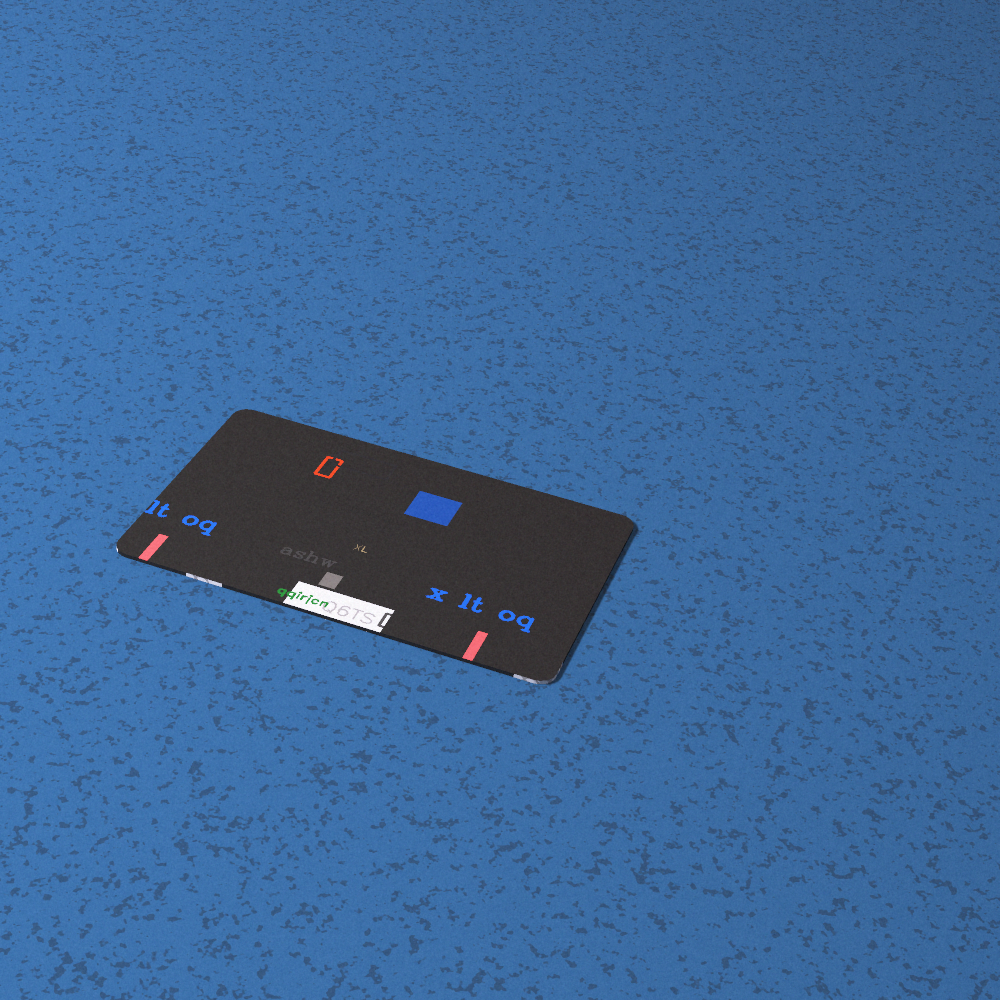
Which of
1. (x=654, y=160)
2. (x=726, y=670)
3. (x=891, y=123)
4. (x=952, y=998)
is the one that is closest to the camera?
(x=952, y=998)

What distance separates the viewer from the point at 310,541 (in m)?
0.359

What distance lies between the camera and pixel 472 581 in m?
0.354

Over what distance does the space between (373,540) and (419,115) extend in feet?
0.631

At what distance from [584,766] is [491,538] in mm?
62

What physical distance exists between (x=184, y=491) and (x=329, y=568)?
1.41 inches

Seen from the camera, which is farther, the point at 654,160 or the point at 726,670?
the point at 654,160

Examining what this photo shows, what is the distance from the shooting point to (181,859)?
29.3 centimetres

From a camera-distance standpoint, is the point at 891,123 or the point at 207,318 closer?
the point at 207,318

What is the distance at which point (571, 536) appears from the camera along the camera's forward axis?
0.368m

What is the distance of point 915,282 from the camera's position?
466 mm

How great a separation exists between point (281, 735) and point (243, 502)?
64 mm

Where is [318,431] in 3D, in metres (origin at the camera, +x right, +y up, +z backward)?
(-0.037, 0.014, -0.389)

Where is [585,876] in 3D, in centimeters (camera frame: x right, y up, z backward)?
(1.3, -5.9, -29.8)

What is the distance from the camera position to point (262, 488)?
1.218 feet

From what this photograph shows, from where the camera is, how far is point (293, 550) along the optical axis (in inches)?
14.02

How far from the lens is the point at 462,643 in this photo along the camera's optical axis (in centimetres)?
33.9

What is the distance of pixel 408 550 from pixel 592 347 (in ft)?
0.292

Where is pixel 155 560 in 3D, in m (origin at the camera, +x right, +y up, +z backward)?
(-0.063, -0.011, -0.350)

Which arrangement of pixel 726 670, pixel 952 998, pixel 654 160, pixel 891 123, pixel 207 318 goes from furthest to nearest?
pixel 891 123
pixel 654 160
pixel 207 318
pixel 726 670
pixel 952 998

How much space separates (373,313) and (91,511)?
0.313 feet

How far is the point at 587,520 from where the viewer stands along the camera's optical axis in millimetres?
373

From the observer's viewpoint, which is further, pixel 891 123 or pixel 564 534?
pixel 891 123
